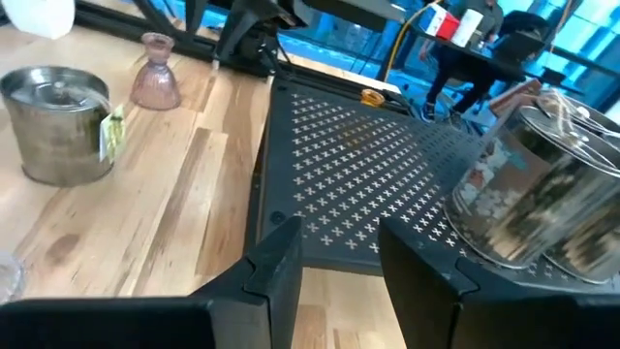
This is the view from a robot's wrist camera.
**Question:** How far is the thin paper tag laterally from where the fingertips are?
**Answer:** Left by 20.6 cm.

